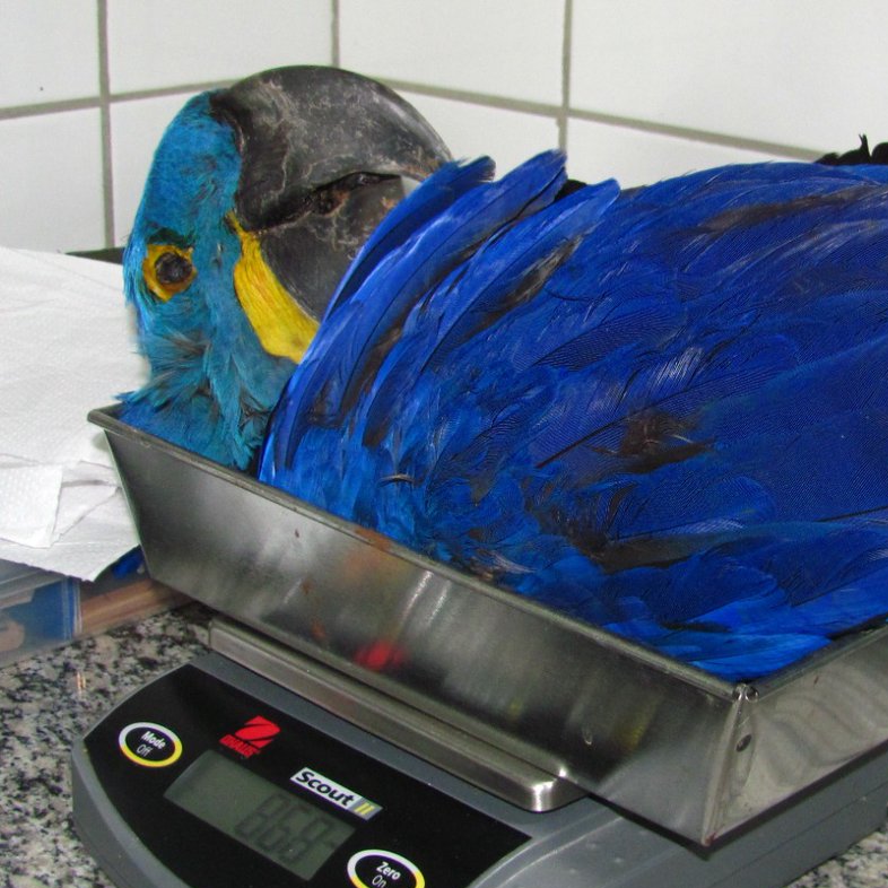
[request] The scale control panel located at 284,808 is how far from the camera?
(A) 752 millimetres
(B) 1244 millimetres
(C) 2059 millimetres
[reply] A
